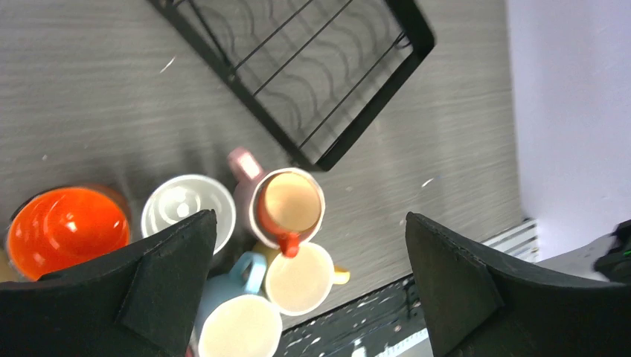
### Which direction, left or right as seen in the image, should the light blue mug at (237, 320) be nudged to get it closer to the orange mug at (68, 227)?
left

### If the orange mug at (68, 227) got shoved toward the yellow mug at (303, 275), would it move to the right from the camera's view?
yes

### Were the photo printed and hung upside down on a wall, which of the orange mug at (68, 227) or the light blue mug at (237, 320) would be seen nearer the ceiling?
the light blue mug

